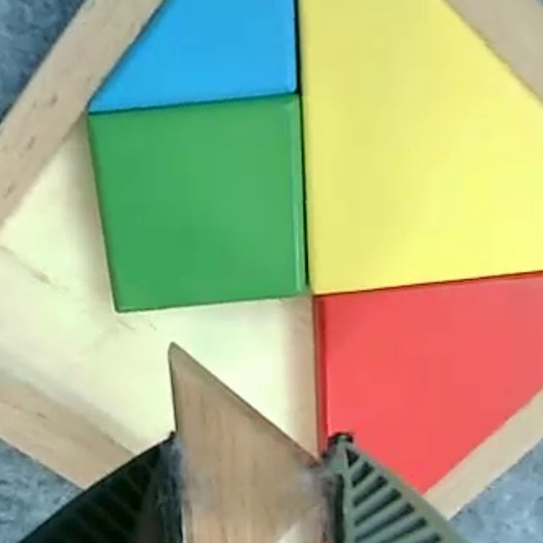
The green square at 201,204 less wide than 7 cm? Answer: yep
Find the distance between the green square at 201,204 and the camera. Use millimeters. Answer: roughly 128 mm
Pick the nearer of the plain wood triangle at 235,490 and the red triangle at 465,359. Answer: the plain wood triangle
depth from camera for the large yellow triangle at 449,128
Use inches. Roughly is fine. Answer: roughly 5 in
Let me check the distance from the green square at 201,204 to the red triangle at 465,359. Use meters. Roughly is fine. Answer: roughly 0.06 m
